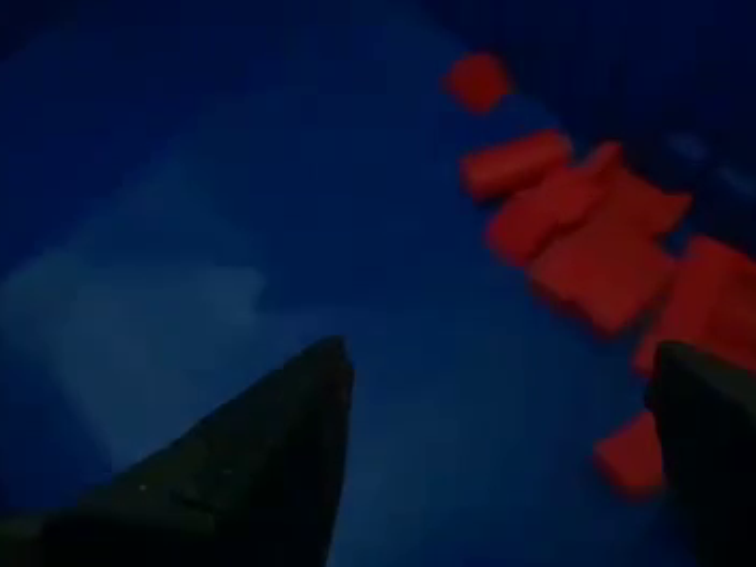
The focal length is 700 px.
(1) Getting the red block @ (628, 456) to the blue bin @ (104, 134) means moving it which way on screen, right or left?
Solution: left
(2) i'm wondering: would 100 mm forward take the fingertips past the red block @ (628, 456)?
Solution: no
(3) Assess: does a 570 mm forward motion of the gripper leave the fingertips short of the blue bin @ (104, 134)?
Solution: no
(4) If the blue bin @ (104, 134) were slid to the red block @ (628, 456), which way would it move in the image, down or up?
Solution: down
